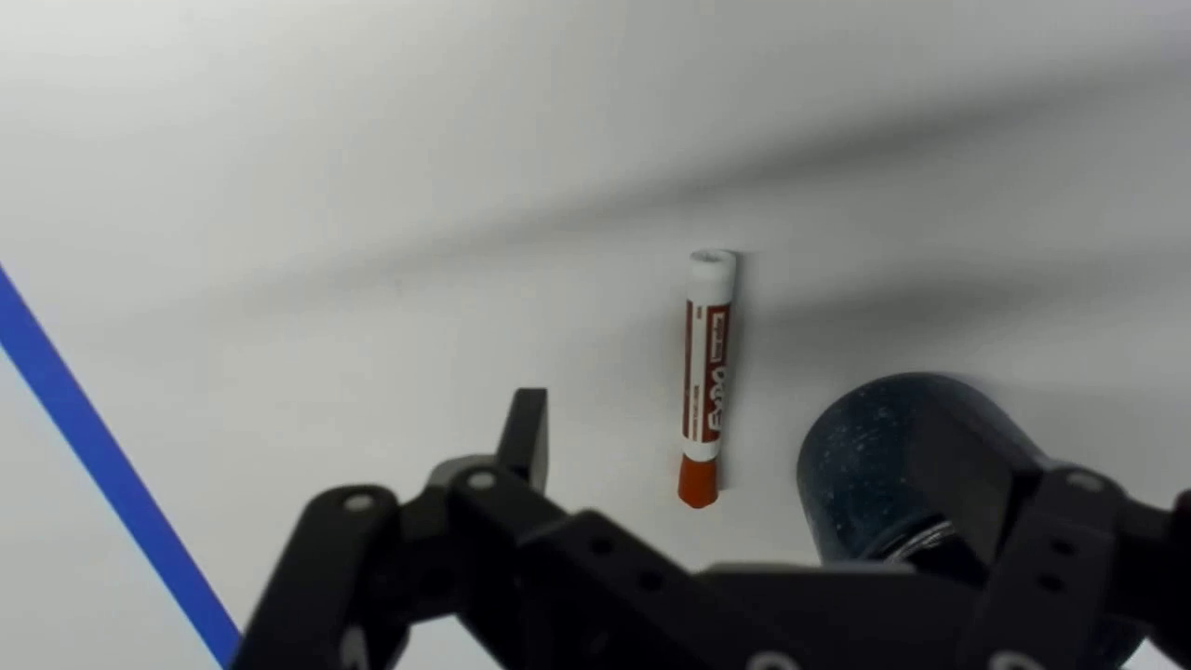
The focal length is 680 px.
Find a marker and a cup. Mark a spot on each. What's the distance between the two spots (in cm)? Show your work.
Marker: at (707, 372), depth ≈ 28.3 cm
Cup: at (865, 456), depth ≈ 25.8 cm
Difference across the image ≈ 6.3 cm
Depth difference = 28.3 − 25.8 = 2.5 cm
Straight-line distance = √(difference across the image² + depth difference²) = √(6.3² + 2.5²) = 6.8 cm
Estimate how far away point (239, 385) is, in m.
0.31
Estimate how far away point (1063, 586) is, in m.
0.08
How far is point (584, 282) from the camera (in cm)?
28.1
